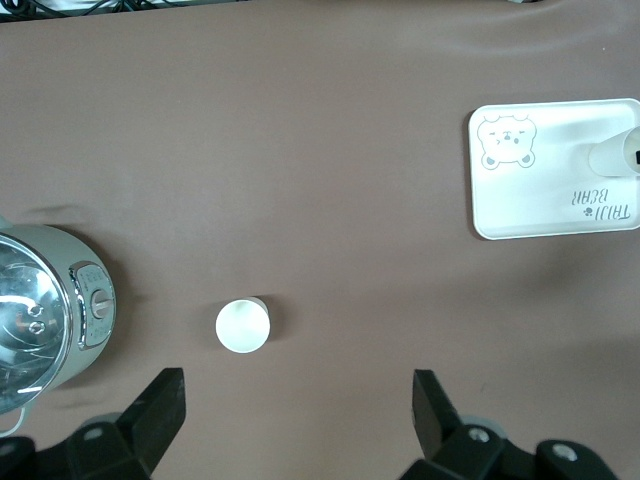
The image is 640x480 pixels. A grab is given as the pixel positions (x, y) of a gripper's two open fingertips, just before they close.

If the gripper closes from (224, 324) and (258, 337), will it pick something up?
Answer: No

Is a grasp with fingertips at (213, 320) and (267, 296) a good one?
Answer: Yes

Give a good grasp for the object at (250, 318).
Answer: [[219, 306], [271, 336]]

